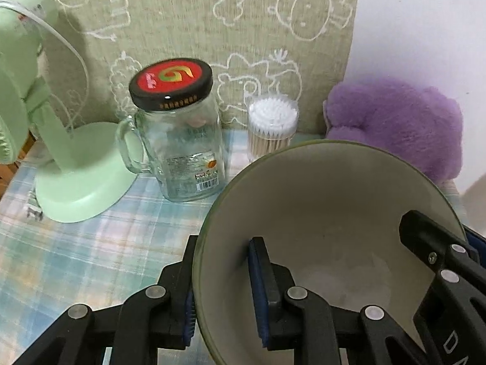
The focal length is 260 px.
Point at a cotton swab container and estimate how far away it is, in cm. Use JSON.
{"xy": [271, 113], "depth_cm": 27.3}
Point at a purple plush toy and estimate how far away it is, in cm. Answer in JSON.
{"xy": [418, 124], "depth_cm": 23.1}
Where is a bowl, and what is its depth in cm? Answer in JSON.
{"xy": [327, 206], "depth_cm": 13.5}
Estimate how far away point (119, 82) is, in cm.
32.9
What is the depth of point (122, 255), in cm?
25.0
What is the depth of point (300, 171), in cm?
12.5
